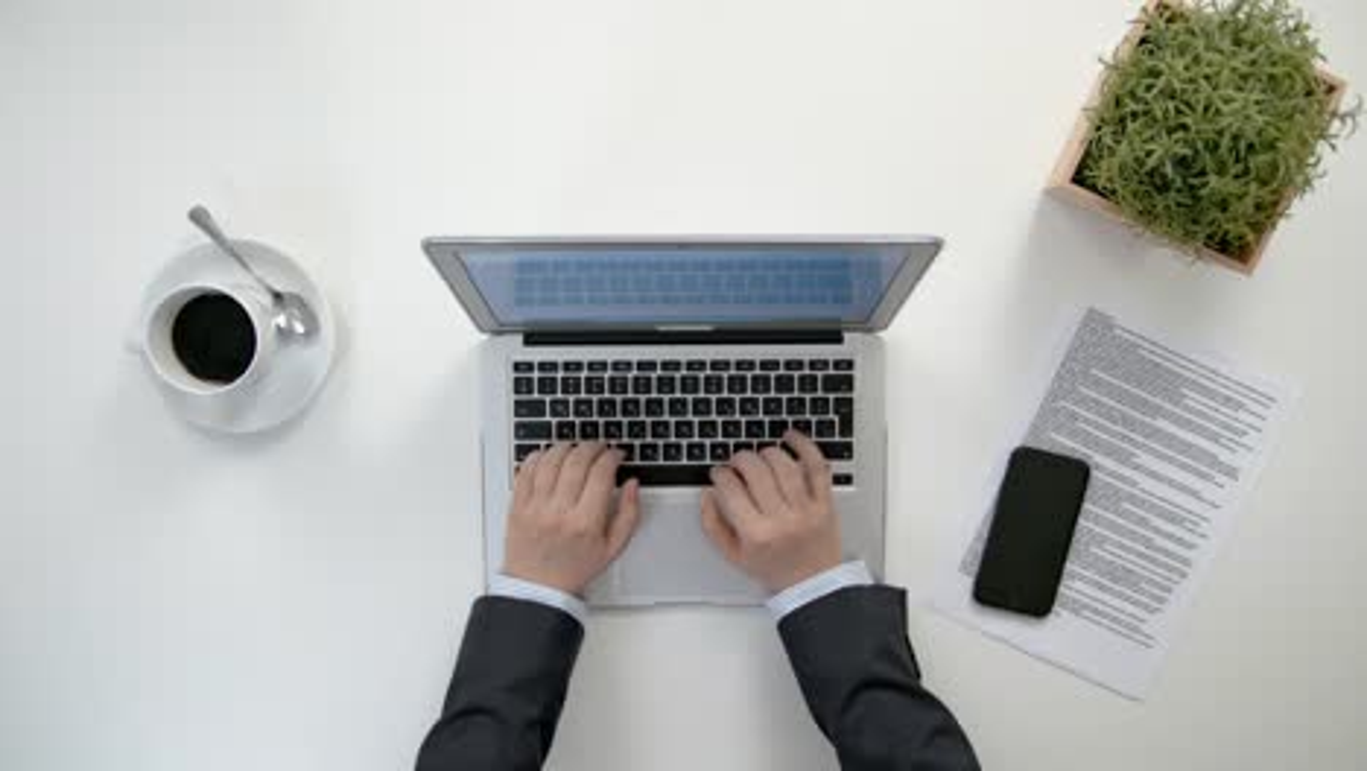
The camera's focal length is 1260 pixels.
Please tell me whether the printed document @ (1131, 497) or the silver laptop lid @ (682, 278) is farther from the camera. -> the printed document
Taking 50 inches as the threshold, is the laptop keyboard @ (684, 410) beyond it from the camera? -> no
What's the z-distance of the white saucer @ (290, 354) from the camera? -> approx. 101.4 centimetres
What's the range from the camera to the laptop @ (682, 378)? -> approx. 99.8 centimetres
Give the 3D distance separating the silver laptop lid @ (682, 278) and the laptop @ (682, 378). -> approx. 11.9 centimetres
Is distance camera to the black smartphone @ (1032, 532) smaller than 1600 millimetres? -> yes
